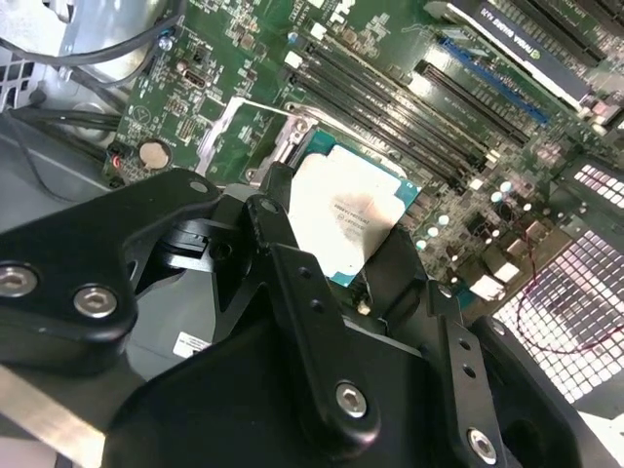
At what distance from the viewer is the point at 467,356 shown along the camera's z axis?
0.090 meters

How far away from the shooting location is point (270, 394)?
0.065 metres

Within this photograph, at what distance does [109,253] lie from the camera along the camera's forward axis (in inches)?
2.77

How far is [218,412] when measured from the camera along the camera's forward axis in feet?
0.192

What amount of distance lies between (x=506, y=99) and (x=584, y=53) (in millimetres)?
48

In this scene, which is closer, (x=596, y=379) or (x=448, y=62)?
(x=596, y=379)

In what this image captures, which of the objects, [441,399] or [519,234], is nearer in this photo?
[441,399]

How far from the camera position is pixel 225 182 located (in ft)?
0.948

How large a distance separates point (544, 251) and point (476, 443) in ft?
0.860

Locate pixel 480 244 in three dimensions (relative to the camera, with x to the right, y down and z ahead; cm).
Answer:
(13.8, 1.0, 31.2)

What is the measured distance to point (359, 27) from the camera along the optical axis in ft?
0.777

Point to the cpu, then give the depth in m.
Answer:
(341, 210), 0.143 m

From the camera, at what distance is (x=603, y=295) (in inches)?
9.07

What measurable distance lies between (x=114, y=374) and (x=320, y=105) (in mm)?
230

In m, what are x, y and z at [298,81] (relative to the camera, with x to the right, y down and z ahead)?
(-0.008, -0.098, 0.251)

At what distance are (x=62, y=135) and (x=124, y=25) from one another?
96 mm

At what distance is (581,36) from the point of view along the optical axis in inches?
9.15

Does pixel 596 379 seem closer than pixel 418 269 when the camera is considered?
No
